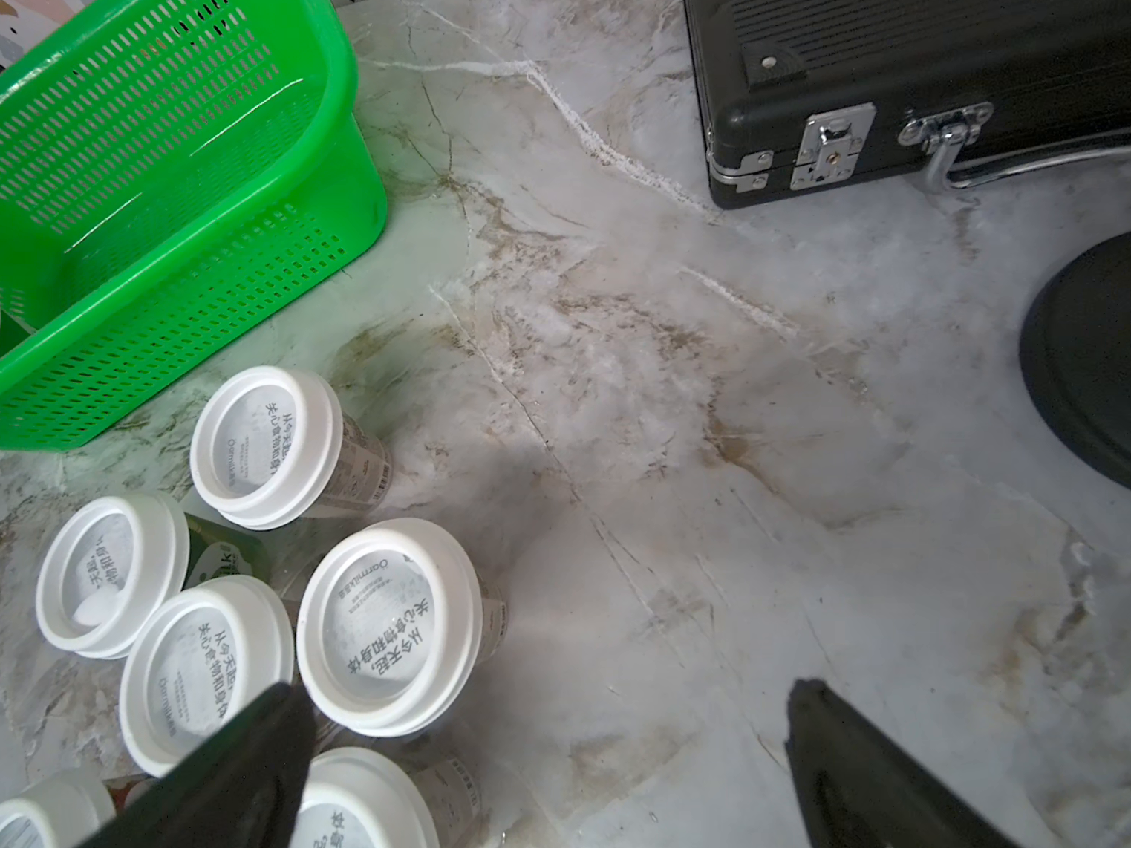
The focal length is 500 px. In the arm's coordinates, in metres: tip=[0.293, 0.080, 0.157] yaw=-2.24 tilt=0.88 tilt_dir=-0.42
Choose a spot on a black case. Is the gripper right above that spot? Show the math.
Black case: pixel (968, 82)
Where the gripper would land: (645, 665)
Offset right in the picture ≈ 0.154 m
Offset up in the picture ≈ 0.210 m
Picture right, in the arm's axes = (cos(yaw), sin(yaw)) = (cos(-2.24), sin(-2.24)) = (-0.620, -0.784)
Picture up, in the arm's axes = (-sin(yaw), cos(yaw)) = (0.784, -0.620)
Move = offset right × picture right + offset up × picture up = 0.154 × (-0.620, -0.784) + 0.210 × (0.784, -0.620) = (0.069, -0.251) m
Goal = tip + move = (0.293, 0.080) + (0.069, -0.251) = (0.362, -0.171) m
Distance to move = √(0.069² + (-0.251)²) = 0.260 m
Lined up (within 0.02 m)? 0.260 ≥ 0.02, so no
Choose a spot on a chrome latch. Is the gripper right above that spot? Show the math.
Chrome latch: pixel (835, 135)
Where the gripper would land: (645, 665)
Offset right in the picture ≈ 0.105 m
Offset up in the picture ≈ 0.207 m
Picture right, in the arm's axes = (cos(yaw), sin(yaw)) = (cos(-2.24), sin(-2.24)) = (-0.620, -0.784)
Picture up, in the arm's axes = (-sin(yaw), cos(yaw)) = (0.784, -0.620)
Move = offset right × picture right + offset up × picture up = 0.105 × (-0.620, -0.784) + 0.207 × (0.784, -0.620) = (0.097, -0.211) m
Goal = tip + move = (0.293, 0.080) + (0.097, -0.211) = (0.390, -0.131) m
Distance to move = √(0.097² + (-0.211)²) = 0.232 m
Lined up (within 0.02 m)? 0.232 ≥ 0.02, so no
